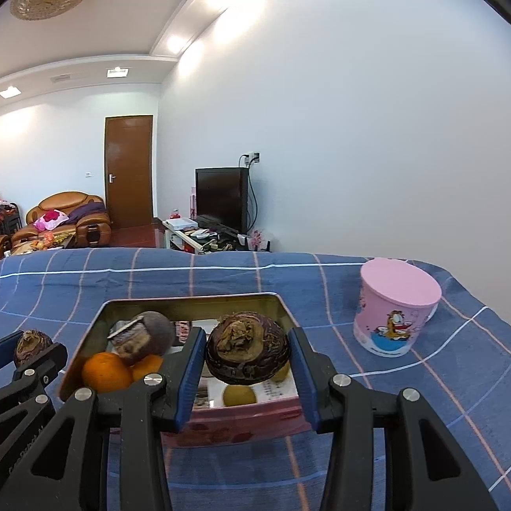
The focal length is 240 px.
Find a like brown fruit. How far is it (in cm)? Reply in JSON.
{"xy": [247, 352], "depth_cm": 10.3}
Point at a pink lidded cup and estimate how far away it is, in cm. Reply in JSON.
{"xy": [395, 306], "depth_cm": 20.2}
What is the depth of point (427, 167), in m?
0.664
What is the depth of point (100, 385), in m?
0.153
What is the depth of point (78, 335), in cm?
24.3
